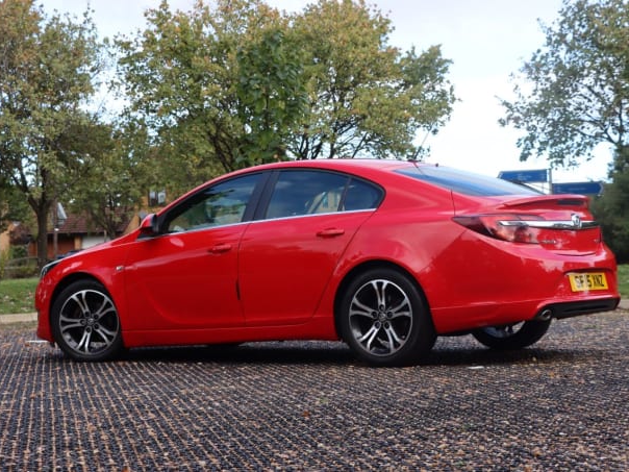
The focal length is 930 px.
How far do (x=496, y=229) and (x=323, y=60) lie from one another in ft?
101

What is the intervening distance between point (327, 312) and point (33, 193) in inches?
961

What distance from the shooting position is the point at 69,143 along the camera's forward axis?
3015cm

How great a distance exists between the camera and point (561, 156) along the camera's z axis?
36.8 meters

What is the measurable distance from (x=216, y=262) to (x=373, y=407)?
284 centimetres

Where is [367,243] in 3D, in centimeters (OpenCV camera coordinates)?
(38, 5, 671)

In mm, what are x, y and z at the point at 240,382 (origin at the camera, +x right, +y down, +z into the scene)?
(-503, 992, 6258)

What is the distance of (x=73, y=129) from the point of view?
29.8 m

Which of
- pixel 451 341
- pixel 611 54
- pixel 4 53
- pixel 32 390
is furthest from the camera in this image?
pixel 611 54

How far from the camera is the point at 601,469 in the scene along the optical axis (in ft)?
11.5

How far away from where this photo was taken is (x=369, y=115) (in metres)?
35.9

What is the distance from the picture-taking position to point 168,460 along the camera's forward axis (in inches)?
154

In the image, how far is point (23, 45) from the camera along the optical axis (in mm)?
28565

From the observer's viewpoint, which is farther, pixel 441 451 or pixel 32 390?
pixel 32 390

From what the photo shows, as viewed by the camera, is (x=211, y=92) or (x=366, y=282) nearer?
(x=366, y=282)

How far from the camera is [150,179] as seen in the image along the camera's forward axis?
137ft

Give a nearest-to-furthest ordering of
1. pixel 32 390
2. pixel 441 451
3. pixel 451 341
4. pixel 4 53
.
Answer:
pixel 441 451
pixel 32 390
pixel 451 341
pixel 4 53

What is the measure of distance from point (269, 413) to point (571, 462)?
1823 mm

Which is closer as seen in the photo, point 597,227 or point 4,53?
point 597,227

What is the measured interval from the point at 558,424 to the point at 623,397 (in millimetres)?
856

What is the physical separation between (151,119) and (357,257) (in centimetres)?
2872

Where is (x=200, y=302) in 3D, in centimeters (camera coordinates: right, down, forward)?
(-93, 54, 753)

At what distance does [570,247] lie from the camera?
6.64 m
